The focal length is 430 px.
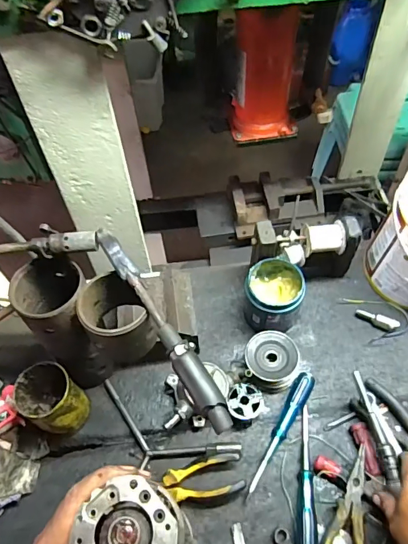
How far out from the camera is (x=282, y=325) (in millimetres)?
709

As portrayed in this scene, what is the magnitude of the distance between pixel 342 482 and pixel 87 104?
0.651 m

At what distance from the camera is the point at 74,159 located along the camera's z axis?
738mm

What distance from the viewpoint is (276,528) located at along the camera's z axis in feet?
1.911

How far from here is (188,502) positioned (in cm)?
60.5

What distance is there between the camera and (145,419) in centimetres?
66.8

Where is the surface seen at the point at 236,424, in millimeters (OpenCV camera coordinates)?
(50, 231, 657)

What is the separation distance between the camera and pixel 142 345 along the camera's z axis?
532 mm

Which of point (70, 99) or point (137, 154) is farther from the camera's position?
point (137, 154)

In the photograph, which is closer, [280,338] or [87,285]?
[87,285]

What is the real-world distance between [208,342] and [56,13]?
0.513 metres

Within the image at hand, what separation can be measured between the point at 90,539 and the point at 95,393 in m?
0.407

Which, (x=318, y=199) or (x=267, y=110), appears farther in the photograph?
(x=318, y=199)

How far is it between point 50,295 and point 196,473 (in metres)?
0.329

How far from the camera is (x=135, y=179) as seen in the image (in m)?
1.136

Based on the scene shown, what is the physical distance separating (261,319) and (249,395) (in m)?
0.123

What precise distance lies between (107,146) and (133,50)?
1986 mm

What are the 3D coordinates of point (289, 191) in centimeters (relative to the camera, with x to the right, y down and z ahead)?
(20.3, -18.9, 102.7)

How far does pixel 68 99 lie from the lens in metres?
0.648

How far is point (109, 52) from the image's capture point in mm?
554

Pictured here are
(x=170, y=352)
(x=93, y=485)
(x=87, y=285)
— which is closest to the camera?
(x=93, y=485)

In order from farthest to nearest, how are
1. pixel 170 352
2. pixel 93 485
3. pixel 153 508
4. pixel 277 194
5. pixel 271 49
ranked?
pixel 277 194
pixel 271 49
pixel 170 352
pixel 93 485
pixel 153 508

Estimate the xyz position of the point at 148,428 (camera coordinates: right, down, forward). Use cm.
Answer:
(-8.4, 23.6, 65.6)
